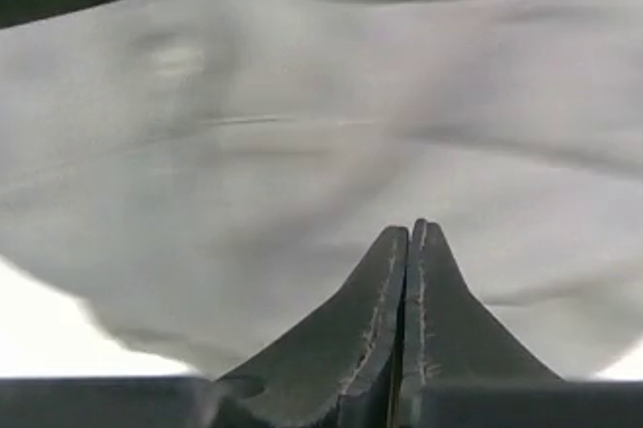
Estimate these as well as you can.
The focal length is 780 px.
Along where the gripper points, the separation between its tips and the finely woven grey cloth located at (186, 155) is 9.6 centimeters.
